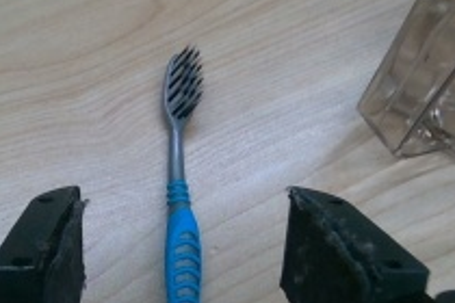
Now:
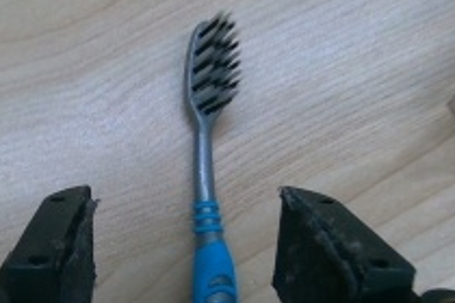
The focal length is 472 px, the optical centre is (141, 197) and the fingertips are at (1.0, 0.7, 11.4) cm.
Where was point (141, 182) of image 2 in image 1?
[126, 180]
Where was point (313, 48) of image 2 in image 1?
[261, 77]
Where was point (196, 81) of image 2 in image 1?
[171, 93]
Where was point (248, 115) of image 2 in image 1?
[211, 123]
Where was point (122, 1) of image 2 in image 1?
[116, 42]
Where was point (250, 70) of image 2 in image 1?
[211, 92]
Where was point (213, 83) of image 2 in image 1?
[183, 92]
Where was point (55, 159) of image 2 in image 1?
[56, 156]
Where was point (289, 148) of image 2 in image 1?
[242, 147]
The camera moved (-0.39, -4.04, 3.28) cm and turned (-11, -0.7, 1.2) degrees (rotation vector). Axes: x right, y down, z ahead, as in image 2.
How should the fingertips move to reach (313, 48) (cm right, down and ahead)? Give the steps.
In image 1: (261, 77)
Lens distortion: small
Corrected for the turn = (261, 77) rotated by (11, 0.7, -1.2) degrees = (272, -29)
Parallax in y = -29 - 48 = -77 px
Pixels from centre = -29 - 197 = -226 px
Depth = (focal length × move down - pixels from centre × move ahead) / parallax = (472 × (-4.04) - (-226) × 3.28) / (-77) = (-1906.88 - (-741.28)) / (-77) = -1165.6 / (-77) = 15.1 cm
Right of the camera = (x - centre x) × depth / focal length = (313 - 141) × 15.1 / 472 = 5.5 cm
Down from the camera = (y - centre y) × depth / focal length = (48 - 197) × 15.1 / 472 = -4.8 cm
Offset = (right, down, depth) - fingertips = (5.5, -4.8, 15.1) - (1.0, 0.7, 11.4) = (4.5, -5.5, 3.7) cm
Is that point where the fingertips would close? no
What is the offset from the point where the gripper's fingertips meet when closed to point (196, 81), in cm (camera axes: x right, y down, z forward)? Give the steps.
In image 1: (171, 93)
Lens distortion: small
Corrected for the turn = (171, 93) rotated by (11, 0.7, -1.2) degrees = (176, -8)
Parallax in y = -8 - 81 = -89 px
Pixels from centre = -8 - 197 = -205 px
Depth = (focal length × move down - pixels from centre × move ahead) / parallax = (472 × (-4.04) - (-205) × 3.28) / (-89) = (-1906.88 - (-672.4)) / (-89) = -1234.48 / (-89) = 13.9 cm
Right of the camera = (x - centre x) × depth / focal length = (196 - 141) × 13.9 / 472 = 1.6 cm
Down from the camera = (y - centre y) × depth / focal length = (81 - 197) × 13.9 / 472 = -3.4 cm
Offset = (right, down, depth) - fingertips = (1.6, -3.4, 13.9) - (1.0, 0.7, 11.4) = (0.6, -4.1, 2.5) cm
Is that point where the fingertips would close? no
